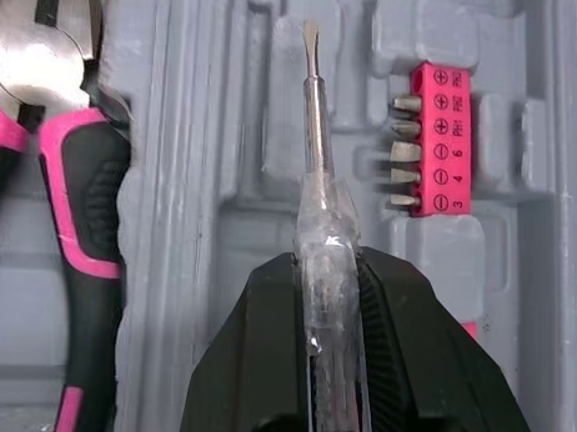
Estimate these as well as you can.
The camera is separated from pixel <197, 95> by 5.4 inches.
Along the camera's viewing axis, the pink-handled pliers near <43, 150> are 5.1 inches out.
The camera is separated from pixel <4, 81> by 5.2 inches.
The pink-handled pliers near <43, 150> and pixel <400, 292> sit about 4.0 inches from each other.
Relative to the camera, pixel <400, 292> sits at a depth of 3.0 inches.
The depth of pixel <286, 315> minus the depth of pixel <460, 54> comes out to -3.2 inches.
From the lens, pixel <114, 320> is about 5.1 inches away.
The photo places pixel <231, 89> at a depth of 5.5 inches.
